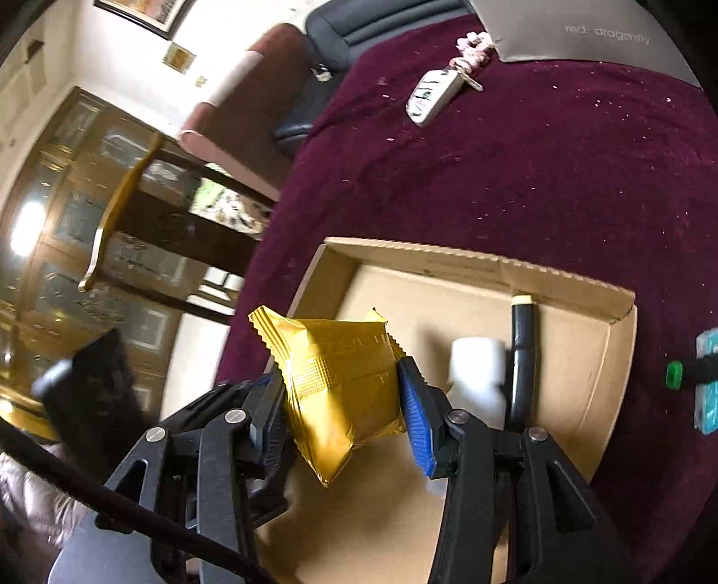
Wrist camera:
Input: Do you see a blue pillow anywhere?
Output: Nope
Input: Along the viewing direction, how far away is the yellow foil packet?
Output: 8.0 cm
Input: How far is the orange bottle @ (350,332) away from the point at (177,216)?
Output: I can't answer that: there isn't an orange bottle in the photo.
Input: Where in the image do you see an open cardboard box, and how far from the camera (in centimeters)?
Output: (449,265), 14.7 cm
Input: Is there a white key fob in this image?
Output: Yep
